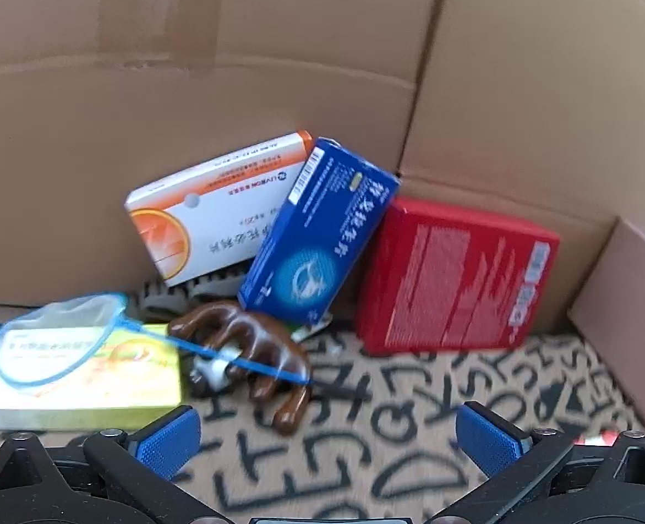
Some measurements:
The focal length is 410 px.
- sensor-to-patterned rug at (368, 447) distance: 20.6 centimeters
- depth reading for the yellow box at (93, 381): 19.0 centimeters
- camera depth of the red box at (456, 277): 25.4 centimeters
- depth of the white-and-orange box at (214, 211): 23.4 centimeters
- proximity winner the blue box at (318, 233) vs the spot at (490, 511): the spot at (490, 511)
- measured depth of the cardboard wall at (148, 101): 20.8 centimeters
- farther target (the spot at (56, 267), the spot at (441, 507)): the spot at (56, 267)
